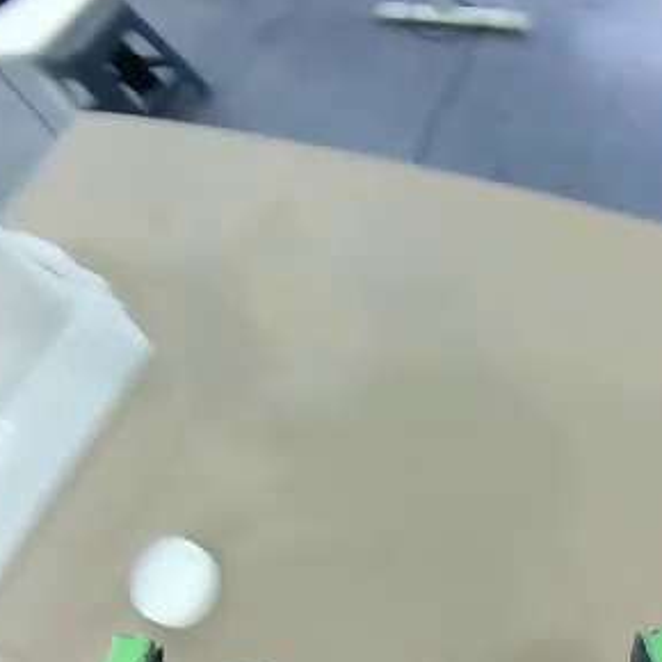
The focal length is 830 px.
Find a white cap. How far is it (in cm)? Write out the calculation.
Position in the image: (176, 578)
Endpoints: (155, 622), (194, 545)
Span in the image = √((194 - 155)² + (622 - 545)²) = 86 px
Physical span ≈ 5.4 cm
Depth = focal length · physical span / span in the image = 830 · 5.4 / 86 = 52.1 cm
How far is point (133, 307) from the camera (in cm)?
63.2
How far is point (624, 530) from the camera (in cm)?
40.3
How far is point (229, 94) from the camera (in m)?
2.34
